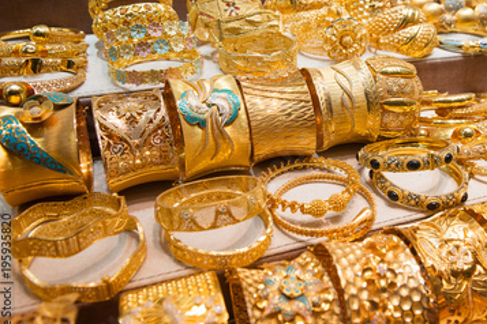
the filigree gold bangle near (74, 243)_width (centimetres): 6.6
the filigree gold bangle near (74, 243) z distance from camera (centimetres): 28.5
